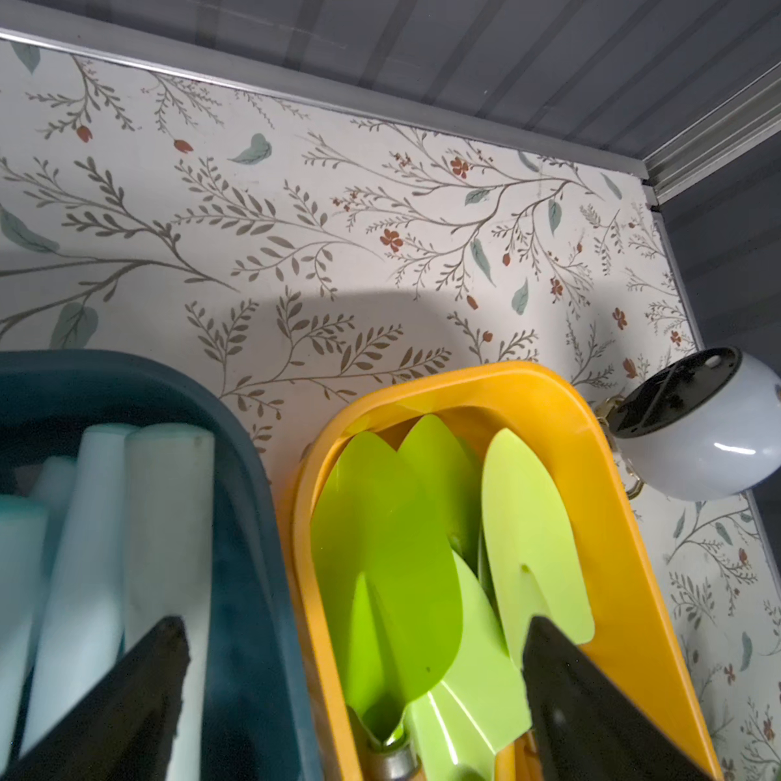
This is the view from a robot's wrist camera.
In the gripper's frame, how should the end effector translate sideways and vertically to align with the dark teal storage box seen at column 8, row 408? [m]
Left by 0.105 metres / up by 0.023 metres
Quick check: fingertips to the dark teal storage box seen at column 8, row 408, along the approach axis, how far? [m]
~0.055 metres
